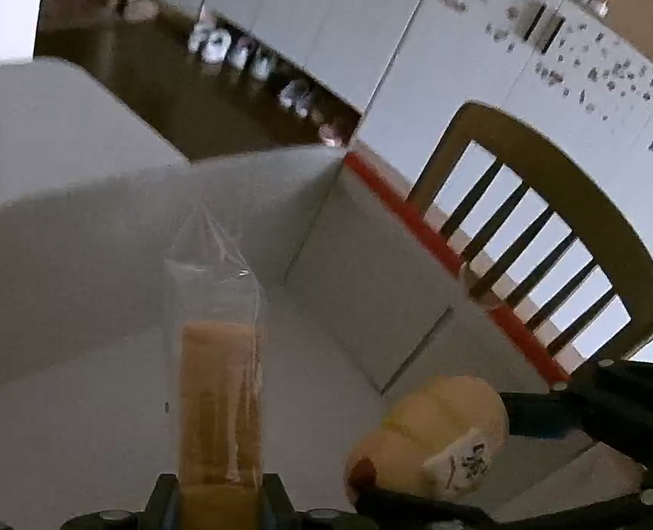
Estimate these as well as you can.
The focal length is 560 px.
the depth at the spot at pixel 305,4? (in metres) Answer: 2.059m
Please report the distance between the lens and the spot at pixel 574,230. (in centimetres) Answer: 79.8cm
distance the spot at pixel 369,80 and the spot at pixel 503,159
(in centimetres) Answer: 128.2cm
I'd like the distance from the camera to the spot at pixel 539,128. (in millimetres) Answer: 1662mm
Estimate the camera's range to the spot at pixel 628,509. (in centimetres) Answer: 13.4cm
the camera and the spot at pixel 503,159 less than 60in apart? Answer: yes
